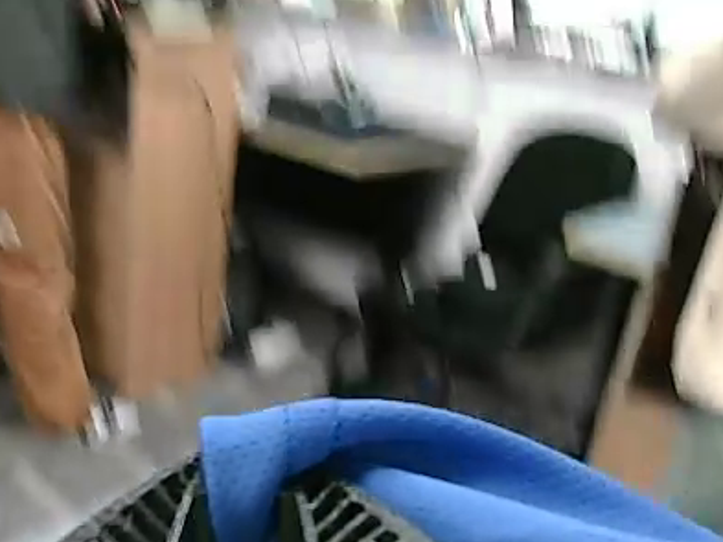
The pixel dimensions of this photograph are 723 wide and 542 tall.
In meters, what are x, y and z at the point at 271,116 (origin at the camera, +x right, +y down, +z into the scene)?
(-0.217, -0.372, 2.021)

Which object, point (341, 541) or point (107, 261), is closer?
point (341, 541)

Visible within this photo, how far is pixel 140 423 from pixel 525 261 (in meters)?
0.97

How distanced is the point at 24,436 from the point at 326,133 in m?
0.97

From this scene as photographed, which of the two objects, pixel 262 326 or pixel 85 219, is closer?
pixel 85 219

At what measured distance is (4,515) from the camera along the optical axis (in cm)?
156.8

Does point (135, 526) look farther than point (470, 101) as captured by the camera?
No

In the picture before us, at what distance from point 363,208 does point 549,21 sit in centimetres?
61.7

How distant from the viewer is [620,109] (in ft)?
6.14

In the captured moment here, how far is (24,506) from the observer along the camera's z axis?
160.0cm

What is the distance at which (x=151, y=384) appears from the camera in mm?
2010

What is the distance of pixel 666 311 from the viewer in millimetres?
1132

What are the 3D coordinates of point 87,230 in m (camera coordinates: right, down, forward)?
(-0.625, -0.094, 1.868)

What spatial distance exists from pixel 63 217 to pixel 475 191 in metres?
0.97

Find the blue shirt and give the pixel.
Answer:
(484, 524)

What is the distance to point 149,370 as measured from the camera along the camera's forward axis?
1.99 meters

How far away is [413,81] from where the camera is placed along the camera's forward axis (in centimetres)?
215.4

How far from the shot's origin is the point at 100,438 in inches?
72.70
